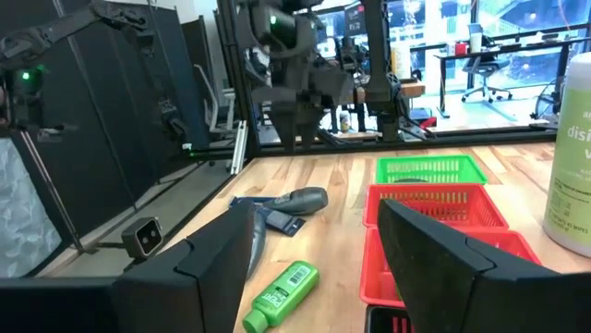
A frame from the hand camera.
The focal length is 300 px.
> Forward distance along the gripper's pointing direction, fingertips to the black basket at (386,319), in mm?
88 mm
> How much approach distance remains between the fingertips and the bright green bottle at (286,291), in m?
0.155 m
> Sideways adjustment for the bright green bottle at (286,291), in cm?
Left 1.8 cm
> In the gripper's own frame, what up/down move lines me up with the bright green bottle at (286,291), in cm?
Down 18.1 cm
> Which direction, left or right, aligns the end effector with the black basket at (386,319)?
Right
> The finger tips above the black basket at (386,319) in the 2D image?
Yes
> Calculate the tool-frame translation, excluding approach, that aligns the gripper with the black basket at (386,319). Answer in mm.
Right 65 mm; down 147 mm
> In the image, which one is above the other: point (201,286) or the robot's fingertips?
The robot's fingertips
